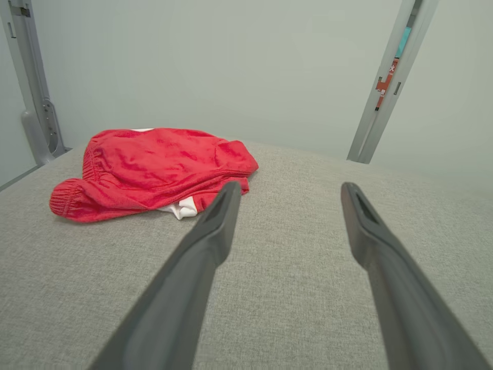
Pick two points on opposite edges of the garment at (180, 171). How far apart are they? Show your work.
Physical size ~ 20.8 cm
Endpoints: (83, 177), (257, 168)
Size in the image = sqrt((257 - 83)**2 + (177 - 168)**2) = 174 px
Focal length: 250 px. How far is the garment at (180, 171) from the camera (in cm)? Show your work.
Depth = focal length * physical size / size in the image = 250 * 20.8 / 174 = 29.9 cm
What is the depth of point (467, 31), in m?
0.617
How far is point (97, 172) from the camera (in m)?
0.285
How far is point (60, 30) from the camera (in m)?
0.682
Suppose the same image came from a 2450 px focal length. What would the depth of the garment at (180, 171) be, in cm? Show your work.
Depth = focal length * physical size / size in the image = 2450 * 20.8 / 174 = 292.9 cm
